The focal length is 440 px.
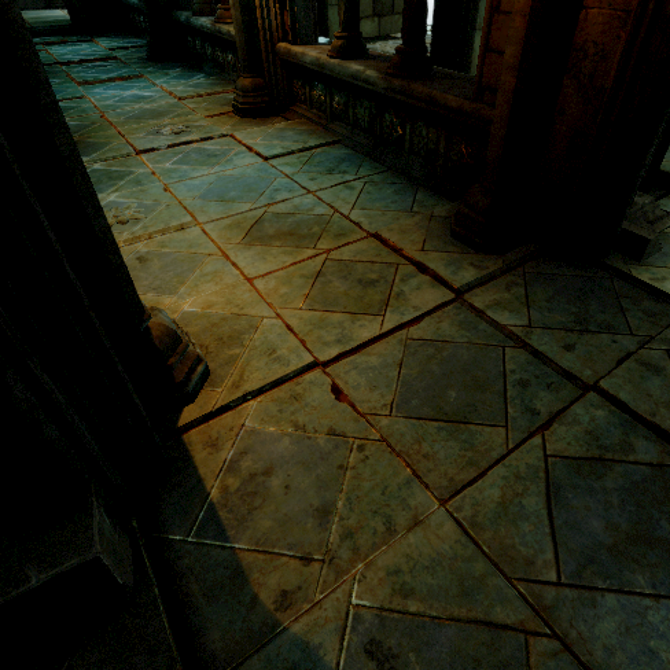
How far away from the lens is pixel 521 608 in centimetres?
143

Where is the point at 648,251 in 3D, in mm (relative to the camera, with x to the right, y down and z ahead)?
(2088, -551, 2741)

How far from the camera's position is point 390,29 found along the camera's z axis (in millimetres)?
9988

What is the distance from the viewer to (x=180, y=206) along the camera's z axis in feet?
11.8

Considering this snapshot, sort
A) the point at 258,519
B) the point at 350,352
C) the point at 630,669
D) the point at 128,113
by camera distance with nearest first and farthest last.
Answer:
the point at 630,669
the point at 258,519
the point at 350,352
the point at 128,113

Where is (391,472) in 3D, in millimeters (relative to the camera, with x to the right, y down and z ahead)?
(241, 567, 1844)

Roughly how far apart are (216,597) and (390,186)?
3.33 metres

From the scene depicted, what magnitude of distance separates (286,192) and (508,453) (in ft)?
9.47

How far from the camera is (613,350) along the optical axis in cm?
227

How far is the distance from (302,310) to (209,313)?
0.53 meters

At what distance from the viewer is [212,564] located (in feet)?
5.38

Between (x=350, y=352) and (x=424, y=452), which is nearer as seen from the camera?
(x=424, y=452)

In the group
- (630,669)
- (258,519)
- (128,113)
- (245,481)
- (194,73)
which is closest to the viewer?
(630,669)

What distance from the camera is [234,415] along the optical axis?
6.91ft

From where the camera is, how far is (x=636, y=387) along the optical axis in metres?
2.04

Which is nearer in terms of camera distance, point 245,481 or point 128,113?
point 245,481

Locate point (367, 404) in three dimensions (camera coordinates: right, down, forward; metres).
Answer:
(0.16, 0.33, 2.14)

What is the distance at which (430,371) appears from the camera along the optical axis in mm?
2274

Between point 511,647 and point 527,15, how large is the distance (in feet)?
9.09

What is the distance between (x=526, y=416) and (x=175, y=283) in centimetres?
223

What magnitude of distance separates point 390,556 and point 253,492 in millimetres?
595

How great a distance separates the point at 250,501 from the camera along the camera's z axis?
1797 millimetres

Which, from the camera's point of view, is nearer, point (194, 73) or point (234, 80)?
point (234, 80)
